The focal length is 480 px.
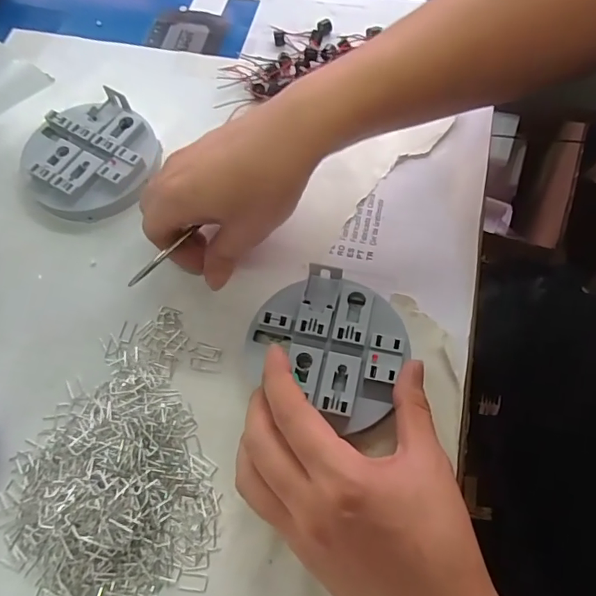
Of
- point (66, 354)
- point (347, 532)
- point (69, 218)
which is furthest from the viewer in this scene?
point (69, 218)

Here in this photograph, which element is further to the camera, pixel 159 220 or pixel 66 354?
pixel 66 354

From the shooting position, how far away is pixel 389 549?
0.710 feet

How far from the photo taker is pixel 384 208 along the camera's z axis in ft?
1.196

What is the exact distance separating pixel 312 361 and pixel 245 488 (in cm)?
8.4

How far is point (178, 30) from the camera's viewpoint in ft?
1.468

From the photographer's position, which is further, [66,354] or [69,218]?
[69,218]

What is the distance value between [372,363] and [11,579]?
23.9cm

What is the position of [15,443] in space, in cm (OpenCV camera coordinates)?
(-17.8, 9.1, 30.5)

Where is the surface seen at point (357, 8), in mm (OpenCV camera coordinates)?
(55, -269, 449)

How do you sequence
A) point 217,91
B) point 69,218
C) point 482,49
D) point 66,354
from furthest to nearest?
point 217,91
point 69,218
point 66,354
point 482,49

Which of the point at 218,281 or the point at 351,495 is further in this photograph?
the point at 218,281

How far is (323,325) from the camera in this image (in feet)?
1.004

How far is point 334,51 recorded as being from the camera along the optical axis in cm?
41.4

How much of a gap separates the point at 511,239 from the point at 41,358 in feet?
2.217

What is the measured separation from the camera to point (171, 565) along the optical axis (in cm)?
27.2

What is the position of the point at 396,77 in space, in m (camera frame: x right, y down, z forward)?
(0.054, -0.120, 0.264)

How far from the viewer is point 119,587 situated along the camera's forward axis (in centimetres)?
26.5

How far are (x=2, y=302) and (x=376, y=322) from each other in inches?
10.36

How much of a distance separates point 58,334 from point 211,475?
0.482 feet

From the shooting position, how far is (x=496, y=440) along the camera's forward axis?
0.405 metres

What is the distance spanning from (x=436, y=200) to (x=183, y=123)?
21.4 cm

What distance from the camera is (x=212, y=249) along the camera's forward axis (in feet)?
1.054
